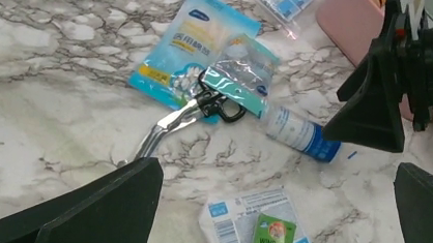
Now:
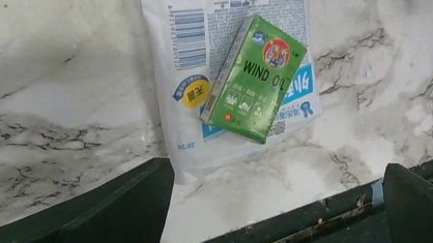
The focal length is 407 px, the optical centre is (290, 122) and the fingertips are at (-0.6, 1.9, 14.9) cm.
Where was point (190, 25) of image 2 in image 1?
[226, 228]
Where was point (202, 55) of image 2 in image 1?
out of view
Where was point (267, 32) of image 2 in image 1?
[268, 220]
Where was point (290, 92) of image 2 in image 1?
out of view
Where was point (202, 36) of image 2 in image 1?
[234, 233]
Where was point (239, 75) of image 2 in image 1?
out of view
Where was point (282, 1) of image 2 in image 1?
[276, 205]
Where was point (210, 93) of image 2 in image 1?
out of view
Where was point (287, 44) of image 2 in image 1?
[282, 224]
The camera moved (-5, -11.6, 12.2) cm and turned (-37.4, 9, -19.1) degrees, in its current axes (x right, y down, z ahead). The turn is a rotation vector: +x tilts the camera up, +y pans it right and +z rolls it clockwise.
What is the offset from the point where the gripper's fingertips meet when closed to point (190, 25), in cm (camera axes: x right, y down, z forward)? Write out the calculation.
Same point in image 1: (226, 228)
Lens distortion: small
Corrected for the turn = (226, 228) rotated by (37.4, -9, 19.1) degrees = (164, -89)
Parallax in y = -89 - 25 = -114 px
Pixels from centre = -89 - 122 = -211 px
Depth = (focal length × move down - pixels from centre × move ahead) / parallax = (407 × (-11.6) - (-211) × 12.2) / (-114) = (-4721.2 - (-2574.2)) / (-114) = -2147 / (-114) = 18.8 cm
Right of the camera = (x - centre x) × depth / focal length = (190 - 290) × 18.8 / 407 = -4.6 cm
Down from the camera = (y - centre y) × depth / focal length = (25 - 122) × 18.8 / 407 = -4.5 cm
Offset = (right, down, depth) - fingertips = (-4.6, -4.5, 18.8) - (-0.6, 1.9, 14.9) = (-4.0, -6.4, 3.9) cm
Would closing now pinch that exact spot? no
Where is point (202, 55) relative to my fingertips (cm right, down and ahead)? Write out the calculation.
Same point in image 1: out of view, so can't triangulate
Depth by eye ≈ 19.8 cm
Right of the camera = (x - centre x) × depth / focal length = (202 - 290) × 19.8 / 407 = -4.3 cm
Down from the camera = (y - centre y) × depth / focal length = (55 - 122) × 19.8 / 407 = -3.3 cm
Offset = (right, down, depth) - fingertips = (-4.3, -3.3, 19.8) - (-0.6, 1.9, 14.9) = (-3.7, -5.2, 4.9) cm
Would closing now pinch that exact spot? no
